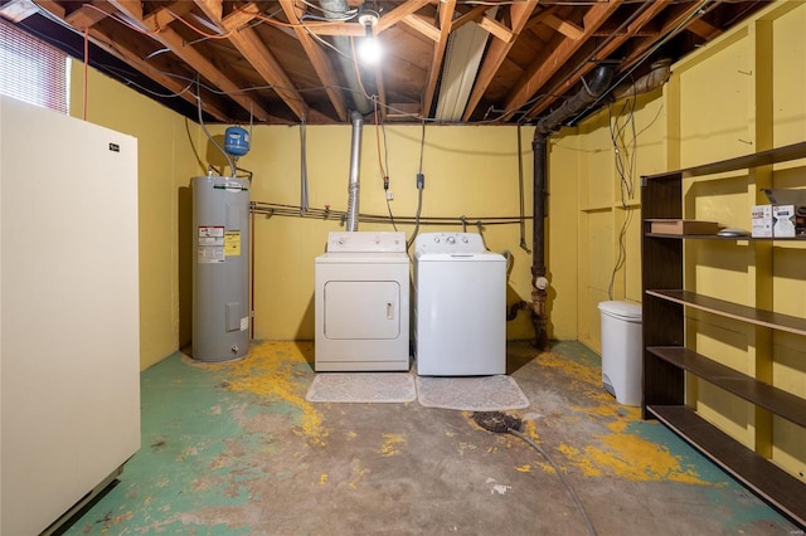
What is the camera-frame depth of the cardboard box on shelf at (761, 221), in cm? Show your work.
Opposite edges: (761, 204), (761, 238)
True size across the line of sight ≈ 13.7 cm
Size in pixels = 238 − 204 = 34 px
Focal length ≈ 350 px
Distance = focal length × true size ÷ size in pixels = 350 × 13.7 ÷ 34 = 141.0 cm
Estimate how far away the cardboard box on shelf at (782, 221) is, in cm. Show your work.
Opposite edges: (784, 205), (784, 238)
True size across the line of sight ≈ 12.7 cm
Size in pixels = 238 − 205 = 33 px
Distance = focal length × true size ÷ size in pixels = 350 × 12.7 ÷ 33 = 134.7 cm
